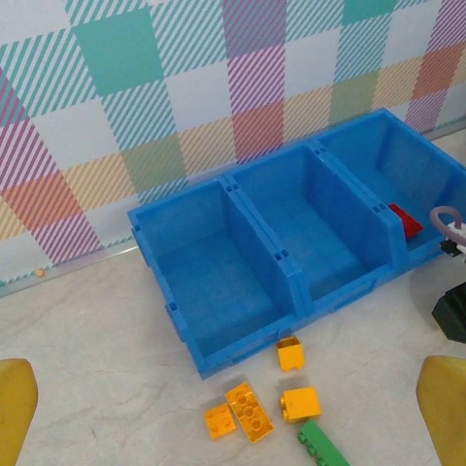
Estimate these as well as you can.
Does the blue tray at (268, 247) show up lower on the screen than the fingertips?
No.

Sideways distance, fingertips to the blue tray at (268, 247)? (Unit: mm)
Right by 58 millimetres.

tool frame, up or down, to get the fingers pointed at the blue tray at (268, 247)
Down.

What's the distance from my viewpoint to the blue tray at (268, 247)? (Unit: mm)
About 484 millimetres.

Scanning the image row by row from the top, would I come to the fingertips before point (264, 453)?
Yes.

